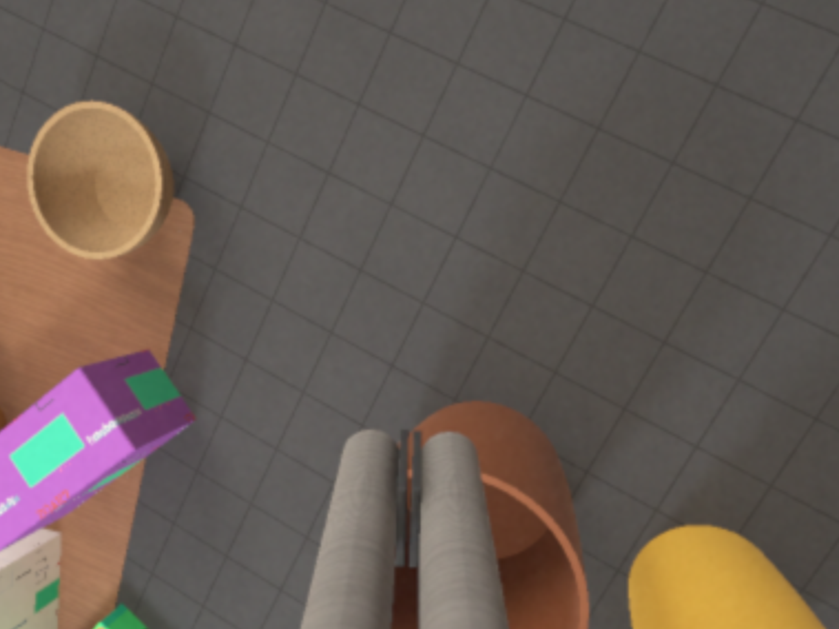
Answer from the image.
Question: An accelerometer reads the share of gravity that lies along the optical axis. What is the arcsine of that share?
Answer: 77°

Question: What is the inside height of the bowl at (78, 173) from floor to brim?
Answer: 1 inch

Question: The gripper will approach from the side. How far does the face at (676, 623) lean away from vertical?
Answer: 0°

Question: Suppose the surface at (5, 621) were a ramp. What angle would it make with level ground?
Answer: 90°

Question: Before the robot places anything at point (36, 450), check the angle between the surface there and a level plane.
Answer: 0°

